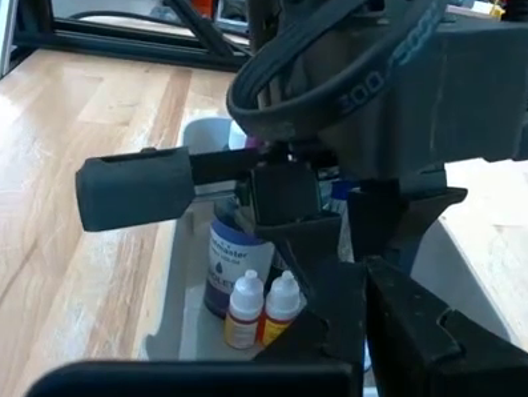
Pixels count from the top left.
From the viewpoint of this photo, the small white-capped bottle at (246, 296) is 21 centimeters away.
